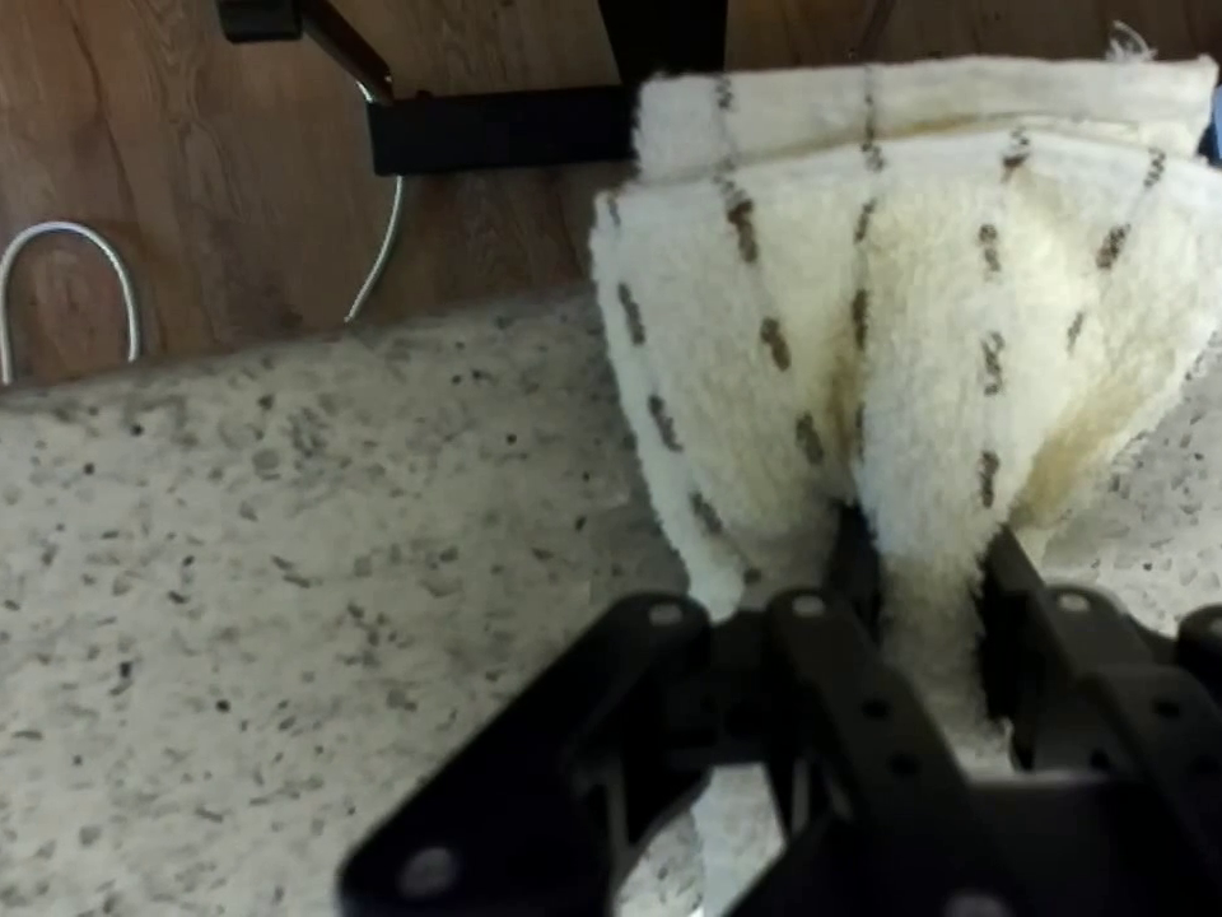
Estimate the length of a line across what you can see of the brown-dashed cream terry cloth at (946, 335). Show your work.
True size ≈ 9.1 cm
Edges: (639, 171), (1137, 437)
Apparent size = √((1137 − 639)² + (437 − 171)²) = 565 px
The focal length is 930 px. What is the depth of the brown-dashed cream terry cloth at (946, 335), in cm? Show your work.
Distance = focal length × true size / apparent size = 930 × 9.1 / 565 = 15.0 cm
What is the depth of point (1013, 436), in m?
0.14
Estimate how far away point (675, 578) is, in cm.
18.1
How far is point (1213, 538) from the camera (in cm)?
18.6
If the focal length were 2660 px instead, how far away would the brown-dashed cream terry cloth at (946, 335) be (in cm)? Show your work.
Distance = focal length × true size / apparent size = 2660 × 9.1 / 565 = 42.8 cm
